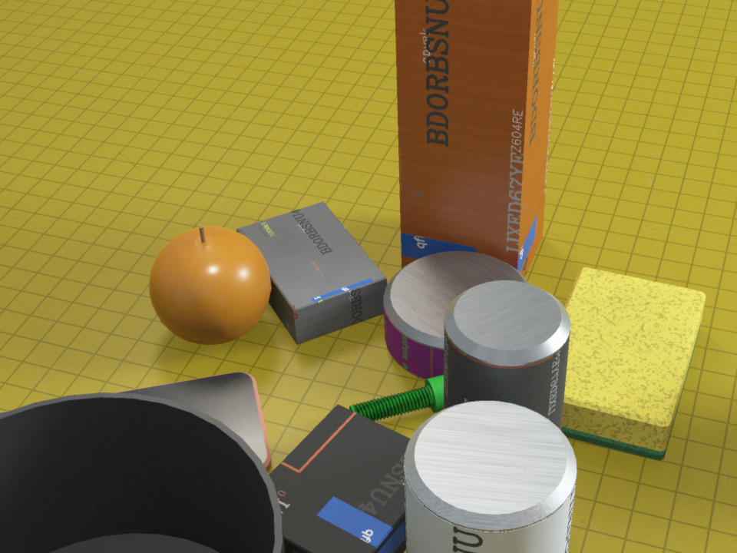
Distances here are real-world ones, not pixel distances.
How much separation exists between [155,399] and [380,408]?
0.146 meters

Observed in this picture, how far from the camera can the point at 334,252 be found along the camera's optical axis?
70.7 cm

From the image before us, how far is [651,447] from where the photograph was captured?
601 mm

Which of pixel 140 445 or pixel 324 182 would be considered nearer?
pixel 140 445

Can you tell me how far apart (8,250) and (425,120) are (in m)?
0.297

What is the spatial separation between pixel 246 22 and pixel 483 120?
16.54 inches

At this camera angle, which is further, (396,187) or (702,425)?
(396,187)

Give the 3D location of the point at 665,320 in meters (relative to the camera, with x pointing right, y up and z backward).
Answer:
(0.163, -0.024, -0.648)

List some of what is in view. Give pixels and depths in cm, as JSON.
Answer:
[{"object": "box", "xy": [344, 488], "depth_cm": 56.5}]

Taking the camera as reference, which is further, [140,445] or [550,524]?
[140,445]

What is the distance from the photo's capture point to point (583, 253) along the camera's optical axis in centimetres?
74.2

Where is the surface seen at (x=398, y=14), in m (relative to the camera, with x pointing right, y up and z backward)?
(0.015, 0.137, -0.619)

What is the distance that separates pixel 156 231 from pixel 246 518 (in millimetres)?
296

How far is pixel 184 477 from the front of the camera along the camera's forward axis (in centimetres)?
54.4

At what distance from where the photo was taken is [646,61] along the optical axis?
0.926 meters

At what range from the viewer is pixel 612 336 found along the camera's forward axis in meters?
0.640

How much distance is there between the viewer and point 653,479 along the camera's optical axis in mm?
597

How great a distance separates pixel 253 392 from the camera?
64.5cm
